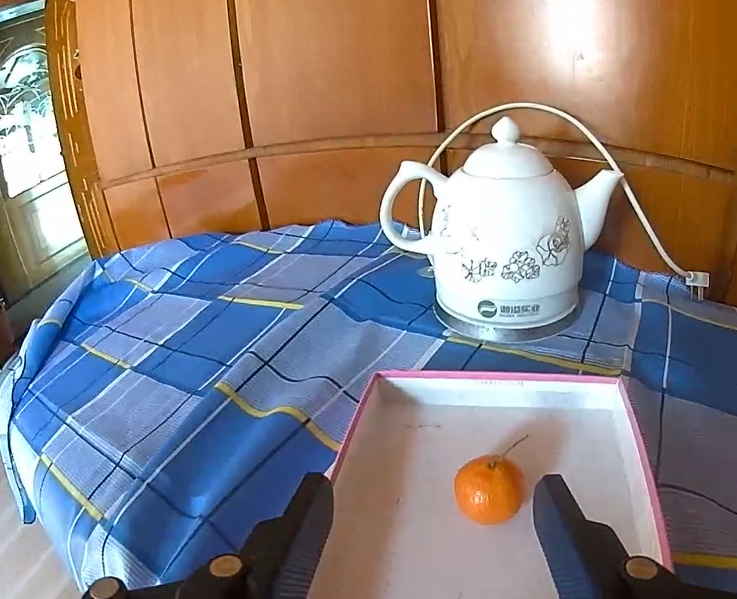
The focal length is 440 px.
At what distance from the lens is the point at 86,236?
229.4 centimetres

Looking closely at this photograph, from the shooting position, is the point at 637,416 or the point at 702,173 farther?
the point at 702,173

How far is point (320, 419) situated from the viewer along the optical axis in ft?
1.047

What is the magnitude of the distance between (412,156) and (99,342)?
1.701ft

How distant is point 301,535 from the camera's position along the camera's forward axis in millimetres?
88

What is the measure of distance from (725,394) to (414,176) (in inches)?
13.68

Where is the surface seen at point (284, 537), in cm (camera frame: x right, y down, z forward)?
(-2.0, 5.1, 8.4)

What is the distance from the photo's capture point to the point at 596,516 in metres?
0.206

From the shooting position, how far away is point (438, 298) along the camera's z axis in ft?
1.448

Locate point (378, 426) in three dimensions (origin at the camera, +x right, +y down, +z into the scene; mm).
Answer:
(6, 91, 304)

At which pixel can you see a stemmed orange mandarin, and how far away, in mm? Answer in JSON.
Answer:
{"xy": [490, 492], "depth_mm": 211}

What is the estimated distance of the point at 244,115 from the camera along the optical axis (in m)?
0.729

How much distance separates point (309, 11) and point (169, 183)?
0.553 meters

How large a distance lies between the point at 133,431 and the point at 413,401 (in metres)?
0.264

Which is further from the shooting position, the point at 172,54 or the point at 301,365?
the point at 172,54

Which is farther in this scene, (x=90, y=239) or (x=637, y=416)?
(x=90, y=239)

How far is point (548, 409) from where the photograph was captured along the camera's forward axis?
0.293m

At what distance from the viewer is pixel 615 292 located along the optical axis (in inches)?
17.53

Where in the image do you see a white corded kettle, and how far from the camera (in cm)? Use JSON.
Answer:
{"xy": [510, 250], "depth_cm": 35.0}
